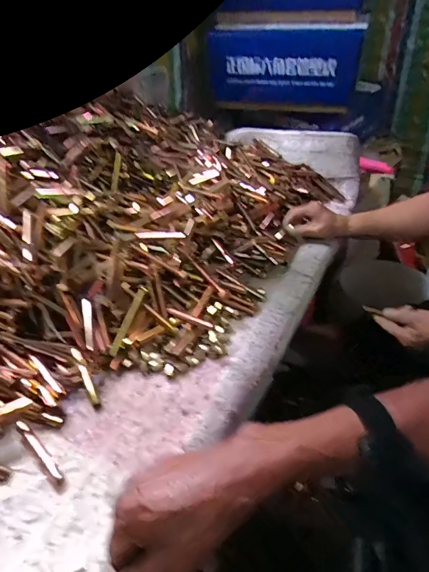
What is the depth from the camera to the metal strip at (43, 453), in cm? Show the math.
Edges: (18, 420), (63, 484)
Physical size parallel to the image plane ~ 8.2 cm
Size in the image = sqrt((63 - 18)**2 + (484 - 420)**2) = 78 px
Focal length ~ 380 px
Distance = focal length * physical size / size in the image = 380 * 8.2 / 78 = 39.9 cm
